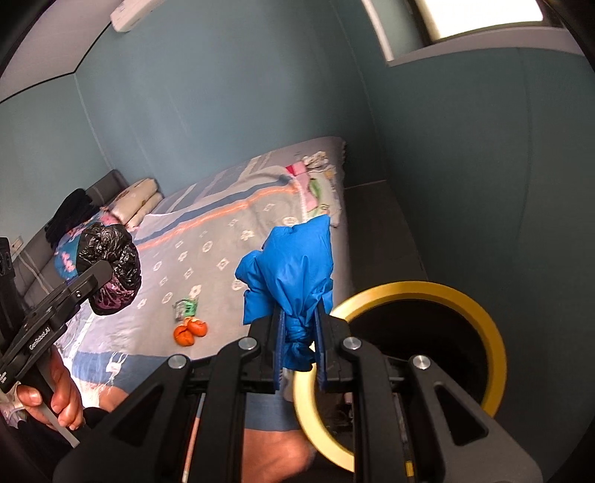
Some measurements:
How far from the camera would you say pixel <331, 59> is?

Approximately 3.9 feet.

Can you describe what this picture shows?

A gripper holds a bunched-up blue bag near a yellow-rimmed bin beside a bed, while a hand at the left holds another gripper with a black plastic bundle.

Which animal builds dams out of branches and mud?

Beavers build dams out of branches and mud.

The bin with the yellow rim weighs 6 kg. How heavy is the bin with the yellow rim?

6 kg

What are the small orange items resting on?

They are resting on the patterned cover of the bed.

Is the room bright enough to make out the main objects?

Yes, the main objects are easy to make out, though the inside of the bin is dark.

